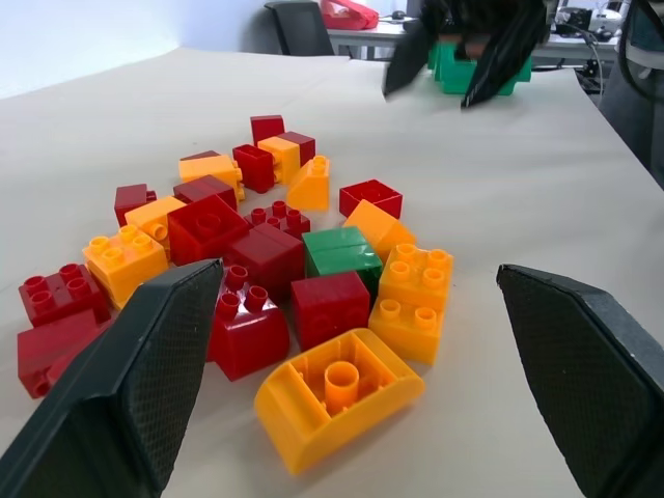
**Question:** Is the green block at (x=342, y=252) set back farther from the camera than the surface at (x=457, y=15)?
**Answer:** No

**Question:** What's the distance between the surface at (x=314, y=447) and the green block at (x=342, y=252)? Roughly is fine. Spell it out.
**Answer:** Ten centimetres

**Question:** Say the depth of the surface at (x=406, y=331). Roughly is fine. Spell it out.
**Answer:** Eighteen centimetres

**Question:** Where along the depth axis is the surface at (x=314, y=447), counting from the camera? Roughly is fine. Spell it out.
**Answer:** Fourteen centimetres

